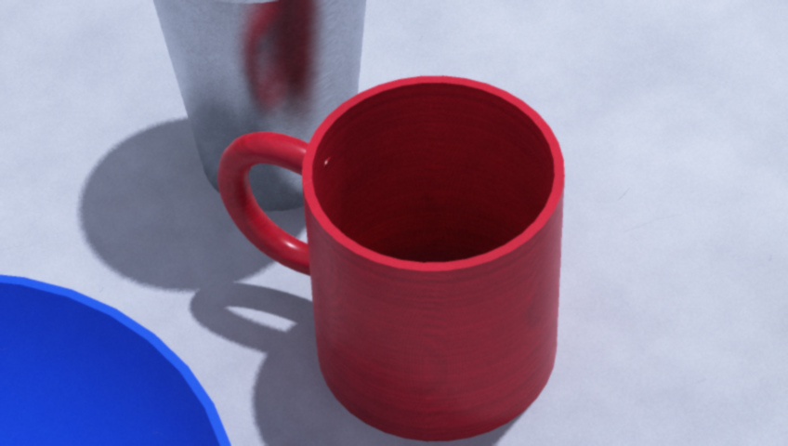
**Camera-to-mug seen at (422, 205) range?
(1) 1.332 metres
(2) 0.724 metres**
2

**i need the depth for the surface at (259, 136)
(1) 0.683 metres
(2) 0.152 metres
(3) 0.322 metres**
1

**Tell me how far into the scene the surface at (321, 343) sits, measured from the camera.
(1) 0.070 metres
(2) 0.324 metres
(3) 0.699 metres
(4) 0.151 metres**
3

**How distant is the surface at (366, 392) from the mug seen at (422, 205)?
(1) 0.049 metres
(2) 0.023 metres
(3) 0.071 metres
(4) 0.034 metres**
3

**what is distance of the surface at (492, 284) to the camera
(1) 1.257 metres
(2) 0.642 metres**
2

